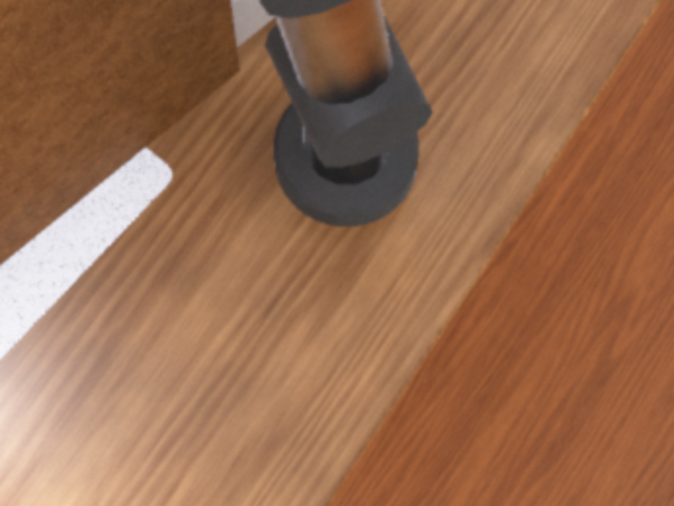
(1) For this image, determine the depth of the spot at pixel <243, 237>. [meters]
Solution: 1.29 m
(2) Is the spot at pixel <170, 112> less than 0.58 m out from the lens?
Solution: nope
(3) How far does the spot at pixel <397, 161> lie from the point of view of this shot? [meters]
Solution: 1.27 m
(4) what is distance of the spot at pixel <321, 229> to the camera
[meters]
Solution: 1.29 m
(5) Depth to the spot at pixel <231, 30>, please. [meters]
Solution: 1.25 m
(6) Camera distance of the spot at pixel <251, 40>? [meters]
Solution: 1.33 m
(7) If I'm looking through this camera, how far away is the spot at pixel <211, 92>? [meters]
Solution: 1.32 m
